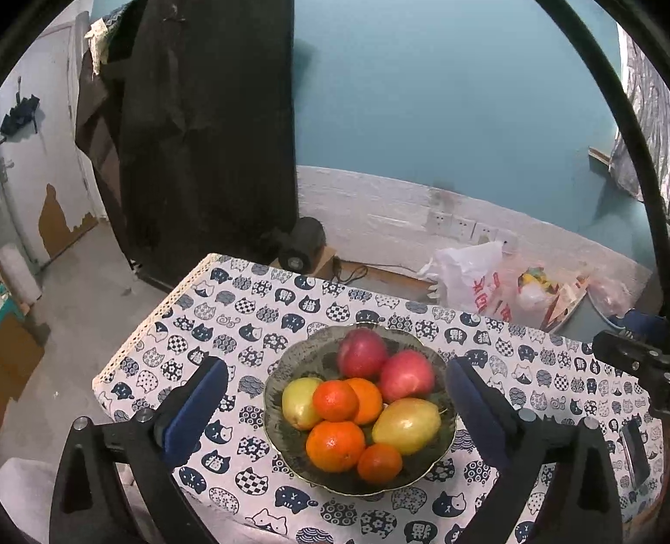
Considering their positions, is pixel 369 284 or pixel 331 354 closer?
pixel 331 354

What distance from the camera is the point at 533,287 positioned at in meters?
0.663

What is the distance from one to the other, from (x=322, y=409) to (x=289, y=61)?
37.22 inches

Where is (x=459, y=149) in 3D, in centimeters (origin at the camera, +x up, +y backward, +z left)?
(38.5, -70.2, -38.7)

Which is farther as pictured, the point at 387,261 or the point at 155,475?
the point at 387,261

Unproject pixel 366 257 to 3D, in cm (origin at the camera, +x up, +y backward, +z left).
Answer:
(5.9, -106.2, -12.7)

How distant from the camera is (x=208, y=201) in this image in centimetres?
58.8

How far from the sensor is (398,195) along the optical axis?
0.869 meters

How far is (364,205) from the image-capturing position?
0.940m

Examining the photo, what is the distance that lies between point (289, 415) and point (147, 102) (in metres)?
0.683

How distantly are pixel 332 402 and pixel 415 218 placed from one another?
0.775 meters

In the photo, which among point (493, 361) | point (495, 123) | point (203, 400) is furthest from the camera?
point (495, 123)

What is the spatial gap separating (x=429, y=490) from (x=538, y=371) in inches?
11.14

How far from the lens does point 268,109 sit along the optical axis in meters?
0.673

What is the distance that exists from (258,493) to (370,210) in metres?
0.894

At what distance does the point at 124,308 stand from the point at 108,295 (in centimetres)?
21.1

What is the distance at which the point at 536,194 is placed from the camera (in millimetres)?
662

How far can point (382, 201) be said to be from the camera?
0.904 meters

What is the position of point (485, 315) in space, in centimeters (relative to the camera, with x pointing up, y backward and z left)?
(-14.8, -81.0, -52.4)

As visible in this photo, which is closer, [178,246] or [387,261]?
[178,246]

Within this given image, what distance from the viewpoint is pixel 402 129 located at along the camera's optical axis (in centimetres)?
73.3

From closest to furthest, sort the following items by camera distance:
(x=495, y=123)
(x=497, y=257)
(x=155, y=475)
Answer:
1. (x=155, y=475)
2. (x=495, y=123)
3. (x=497, y=257)

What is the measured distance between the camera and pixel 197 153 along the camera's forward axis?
0.504 metres
